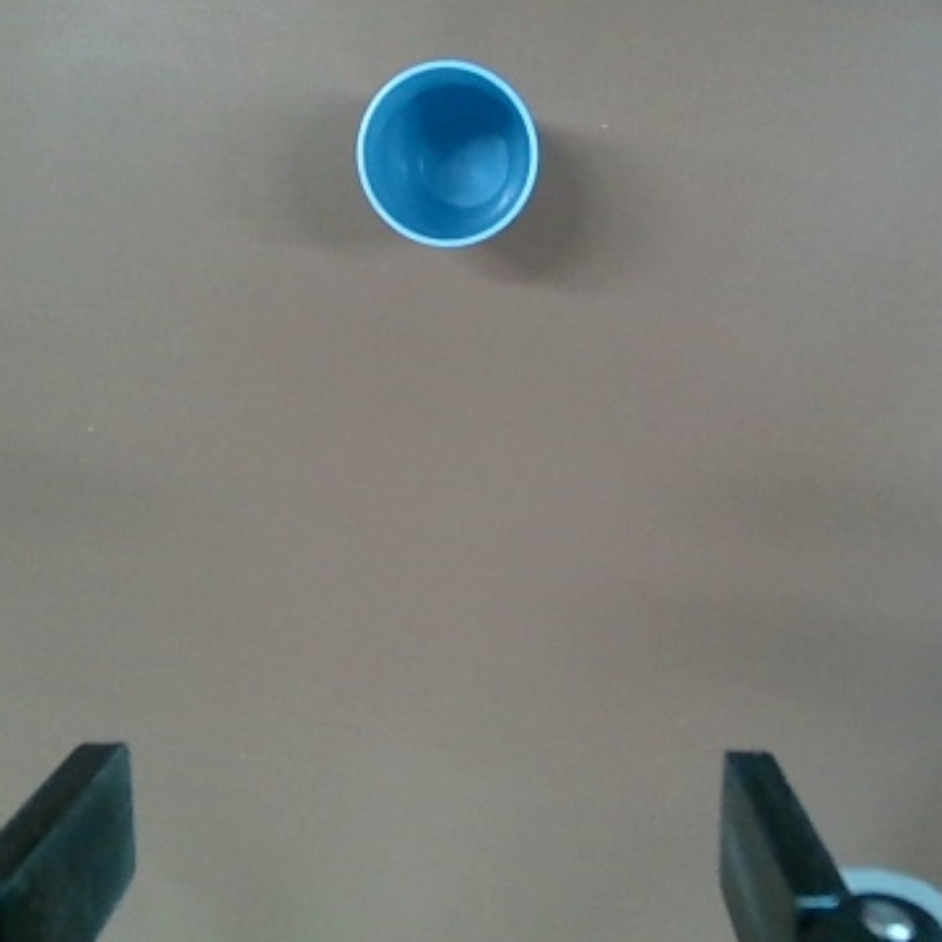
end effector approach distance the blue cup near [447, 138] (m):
0.39
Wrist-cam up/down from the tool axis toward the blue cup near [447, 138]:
up
